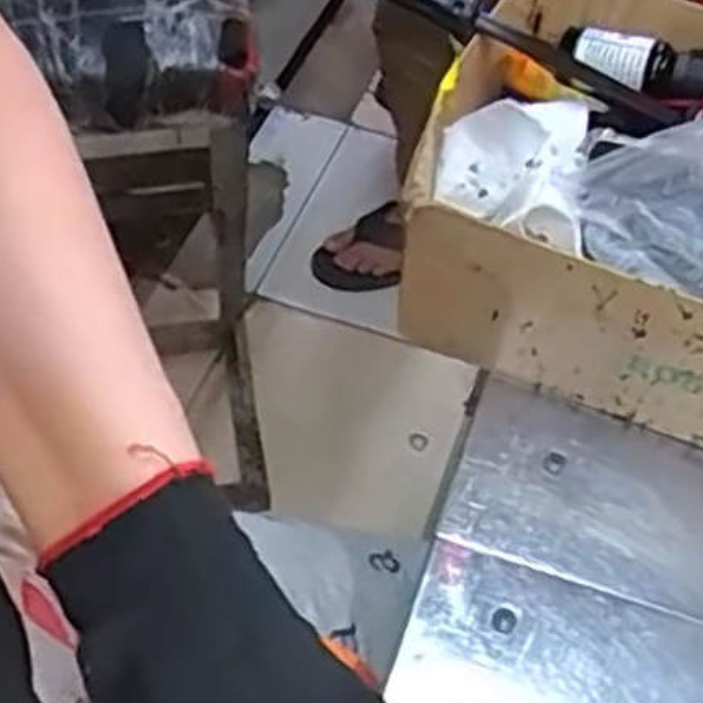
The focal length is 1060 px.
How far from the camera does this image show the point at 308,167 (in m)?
1.664

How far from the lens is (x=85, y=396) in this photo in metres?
0.304

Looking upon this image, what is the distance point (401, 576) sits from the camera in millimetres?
516

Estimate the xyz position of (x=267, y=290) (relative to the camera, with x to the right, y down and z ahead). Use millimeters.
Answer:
(-118, -87, 1507)

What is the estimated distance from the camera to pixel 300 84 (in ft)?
5.447

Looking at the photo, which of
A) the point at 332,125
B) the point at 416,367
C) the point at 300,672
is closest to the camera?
the point at 300,672

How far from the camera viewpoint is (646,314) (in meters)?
0.442

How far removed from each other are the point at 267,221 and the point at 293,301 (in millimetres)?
154

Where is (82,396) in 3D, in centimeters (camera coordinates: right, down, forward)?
(-7.5, 1.2, 30.4)

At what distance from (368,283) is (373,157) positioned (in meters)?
0.273

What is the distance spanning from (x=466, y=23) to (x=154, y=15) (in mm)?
307

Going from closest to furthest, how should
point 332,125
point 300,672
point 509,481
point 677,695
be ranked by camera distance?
point 300,672
point 677,695
point 509,481
point 332,125

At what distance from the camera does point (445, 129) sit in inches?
19.31

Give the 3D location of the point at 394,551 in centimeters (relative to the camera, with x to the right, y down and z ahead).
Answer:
(2.2, 9.8, 52.9)

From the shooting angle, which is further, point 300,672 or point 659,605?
point 659,605

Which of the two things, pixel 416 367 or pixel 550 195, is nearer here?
pixel 550 195

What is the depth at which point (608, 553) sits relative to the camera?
0.476m

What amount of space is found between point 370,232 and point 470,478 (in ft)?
3.274

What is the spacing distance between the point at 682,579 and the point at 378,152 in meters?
1.217

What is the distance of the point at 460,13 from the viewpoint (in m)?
0.522

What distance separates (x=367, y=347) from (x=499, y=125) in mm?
934

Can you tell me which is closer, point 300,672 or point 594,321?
point 300,672

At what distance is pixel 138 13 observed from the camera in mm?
747
